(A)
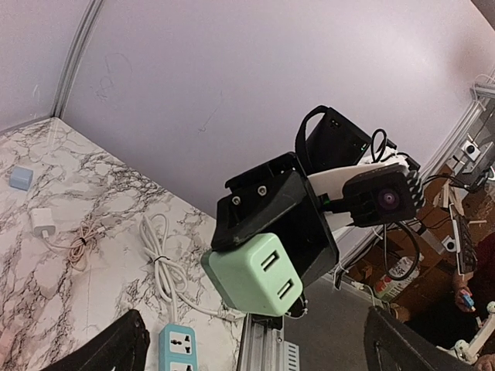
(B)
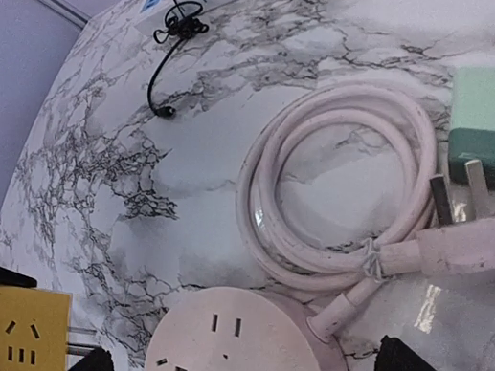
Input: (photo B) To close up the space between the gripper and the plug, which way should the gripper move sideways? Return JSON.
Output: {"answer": "left"}
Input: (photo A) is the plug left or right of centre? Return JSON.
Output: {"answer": "left"}
